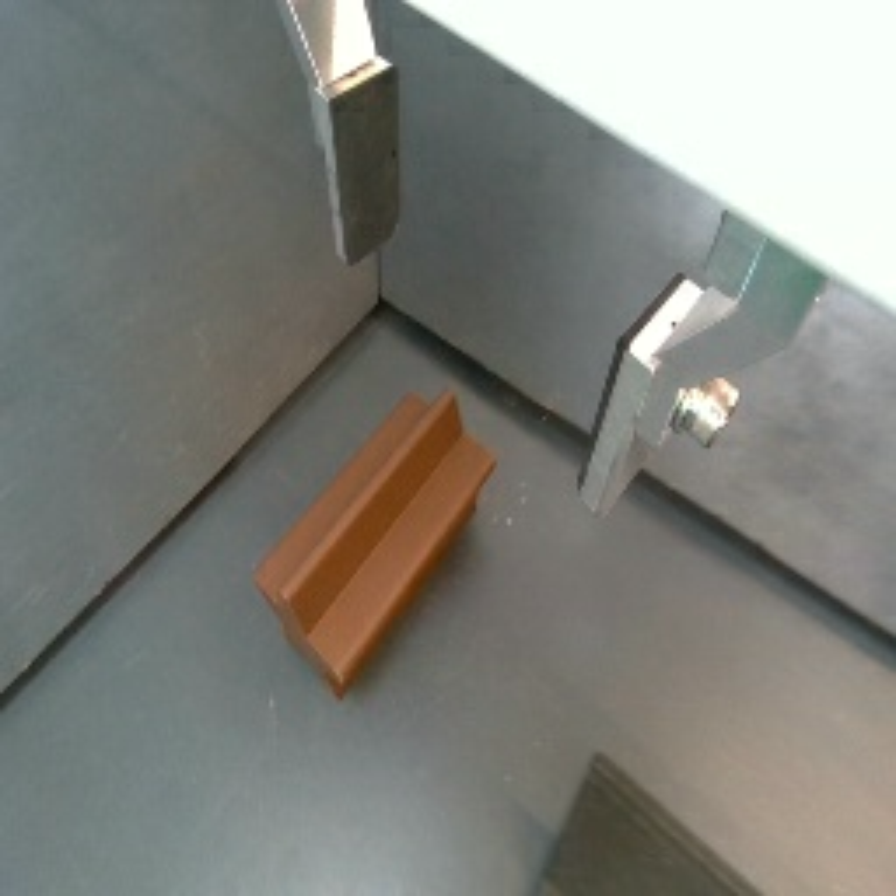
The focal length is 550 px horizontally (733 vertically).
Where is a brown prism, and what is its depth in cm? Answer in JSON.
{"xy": [362, 551], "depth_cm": 22.2}
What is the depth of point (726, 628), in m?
0.246
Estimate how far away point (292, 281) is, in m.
0.309
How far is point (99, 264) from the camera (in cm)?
25.3
